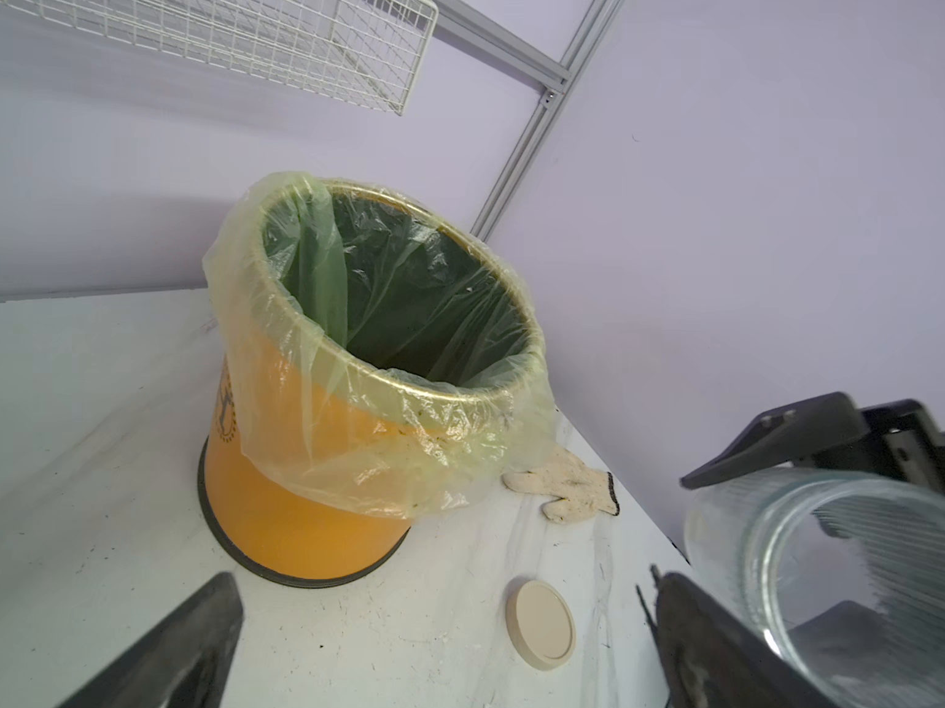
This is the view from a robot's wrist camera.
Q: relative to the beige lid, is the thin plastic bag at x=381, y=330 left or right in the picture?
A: Left.
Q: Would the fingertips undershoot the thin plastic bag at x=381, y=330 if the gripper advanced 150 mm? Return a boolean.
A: True
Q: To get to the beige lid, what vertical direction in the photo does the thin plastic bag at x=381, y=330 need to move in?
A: Down.
